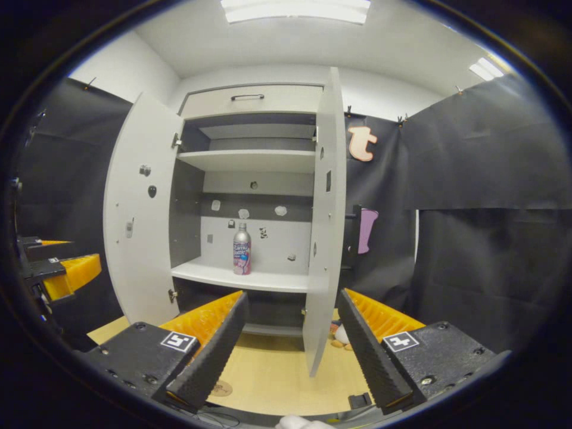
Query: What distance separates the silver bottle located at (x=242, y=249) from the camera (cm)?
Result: about 62.2 cm
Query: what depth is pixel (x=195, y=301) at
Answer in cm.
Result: about 69.2 cm
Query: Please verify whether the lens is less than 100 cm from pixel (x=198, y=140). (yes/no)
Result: yes
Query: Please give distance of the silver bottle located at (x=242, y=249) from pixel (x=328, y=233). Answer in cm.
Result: about 38.3 cm
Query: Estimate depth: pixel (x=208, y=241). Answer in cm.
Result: about 83.2 cm
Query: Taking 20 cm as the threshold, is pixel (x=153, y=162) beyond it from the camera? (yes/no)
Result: yes
